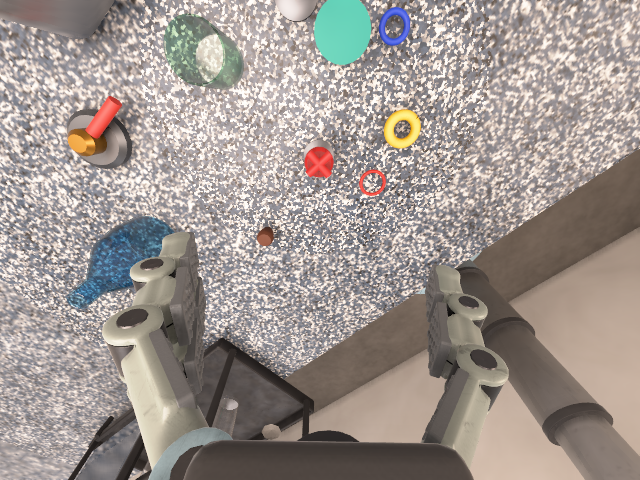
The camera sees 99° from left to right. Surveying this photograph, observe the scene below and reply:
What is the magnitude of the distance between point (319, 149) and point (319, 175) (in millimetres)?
37

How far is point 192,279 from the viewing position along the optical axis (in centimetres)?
11.7

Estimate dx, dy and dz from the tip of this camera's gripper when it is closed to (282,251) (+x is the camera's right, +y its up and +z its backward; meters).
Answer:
(-0.074, -0.005, -0.412)

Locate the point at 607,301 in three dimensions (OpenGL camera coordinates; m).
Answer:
(1.425, -0.305, -1.361)

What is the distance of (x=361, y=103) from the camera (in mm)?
440

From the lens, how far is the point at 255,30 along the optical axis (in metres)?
0.397

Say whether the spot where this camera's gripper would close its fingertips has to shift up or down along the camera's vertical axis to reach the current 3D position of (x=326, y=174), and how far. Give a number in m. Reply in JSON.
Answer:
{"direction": "up", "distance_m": 0.114}

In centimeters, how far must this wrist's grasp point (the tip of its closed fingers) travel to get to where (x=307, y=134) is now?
37.0

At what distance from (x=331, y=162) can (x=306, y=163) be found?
1.46 inches

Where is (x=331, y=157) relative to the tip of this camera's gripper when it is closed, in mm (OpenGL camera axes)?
(19, 137, -250)

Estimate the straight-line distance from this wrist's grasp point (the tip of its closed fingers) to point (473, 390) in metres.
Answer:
0.084

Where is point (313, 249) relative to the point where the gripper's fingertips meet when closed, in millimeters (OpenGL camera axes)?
(-11, -1, -411)

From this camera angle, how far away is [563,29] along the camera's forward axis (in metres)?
0.400

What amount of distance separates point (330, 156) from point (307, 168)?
1.60 inches

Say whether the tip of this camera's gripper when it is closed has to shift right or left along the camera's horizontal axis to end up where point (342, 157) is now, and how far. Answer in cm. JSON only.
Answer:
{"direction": "right", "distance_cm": 4.1}

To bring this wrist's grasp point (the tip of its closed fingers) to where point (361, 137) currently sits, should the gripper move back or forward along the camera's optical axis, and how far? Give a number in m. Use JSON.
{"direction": "forward", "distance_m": 0.318}

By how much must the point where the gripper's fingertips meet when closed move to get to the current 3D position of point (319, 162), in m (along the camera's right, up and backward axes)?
(0.001, 0.130, -0.251)

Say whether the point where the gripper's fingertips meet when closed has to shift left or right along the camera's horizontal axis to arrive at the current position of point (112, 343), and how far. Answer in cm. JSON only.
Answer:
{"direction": "left", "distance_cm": 5.3}

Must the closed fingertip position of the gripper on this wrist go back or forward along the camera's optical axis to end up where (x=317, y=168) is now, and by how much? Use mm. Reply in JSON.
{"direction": "forward", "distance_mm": 255}

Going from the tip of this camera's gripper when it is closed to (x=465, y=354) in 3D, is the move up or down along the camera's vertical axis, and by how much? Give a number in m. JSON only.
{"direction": "down", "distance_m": 0.019}
